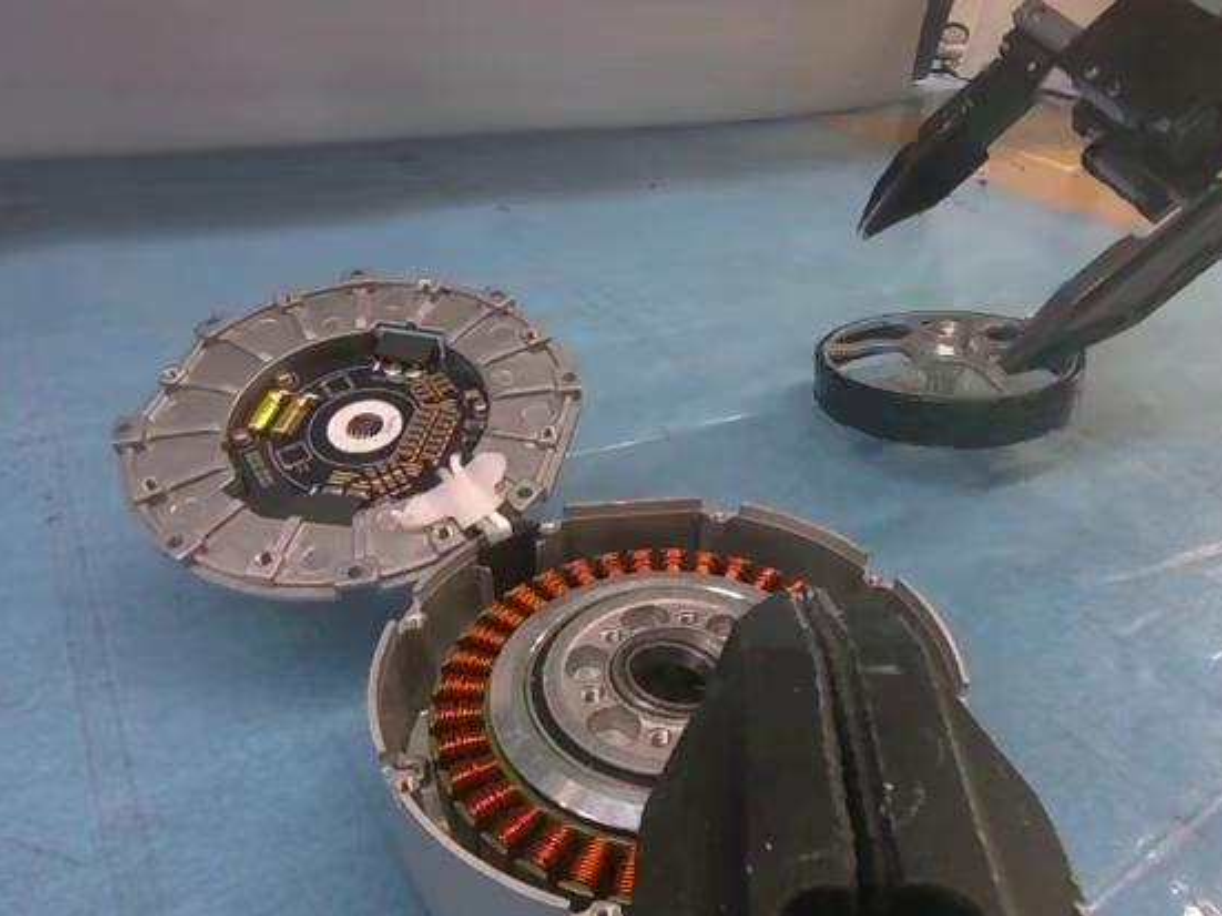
Prompt: How broad is the lid at pixel (x=358, y=431), in inches?
Response: 3.7

Prompt: What depth does the camera see the lid at pixel (x=358, y=431) at, in inches?
Response: 7.5

